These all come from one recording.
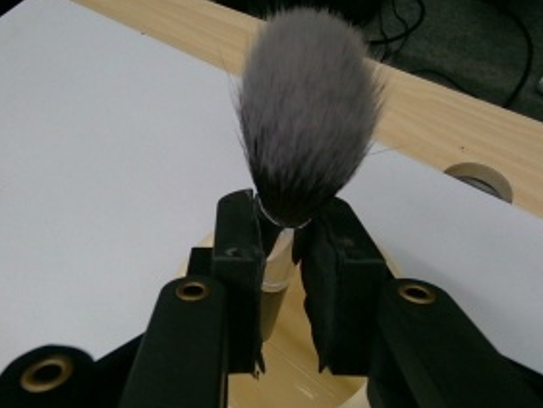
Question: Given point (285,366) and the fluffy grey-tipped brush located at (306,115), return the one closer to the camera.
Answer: The fluffy grey-tipped brush located at (306,115)

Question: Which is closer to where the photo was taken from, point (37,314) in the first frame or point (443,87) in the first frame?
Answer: Point (37,314) in the first frame

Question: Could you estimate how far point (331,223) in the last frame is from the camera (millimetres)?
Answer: Approximately 89 mm

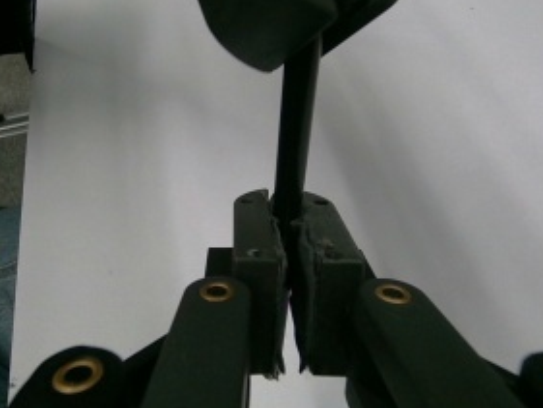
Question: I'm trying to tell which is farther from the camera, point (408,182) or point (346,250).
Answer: Point (408,182)

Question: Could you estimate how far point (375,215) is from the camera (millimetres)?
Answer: Approximately 203 mm

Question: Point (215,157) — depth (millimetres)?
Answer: Approximately 227 mm

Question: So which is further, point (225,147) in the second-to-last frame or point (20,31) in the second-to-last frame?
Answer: Point (20,31) in the second-to-last frame

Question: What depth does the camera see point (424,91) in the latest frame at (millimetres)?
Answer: Approximately 245 mm

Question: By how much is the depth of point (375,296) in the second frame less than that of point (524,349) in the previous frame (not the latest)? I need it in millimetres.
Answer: 166 mm

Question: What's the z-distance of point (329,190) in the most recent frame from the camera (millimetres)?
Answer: Approximately 211 mm

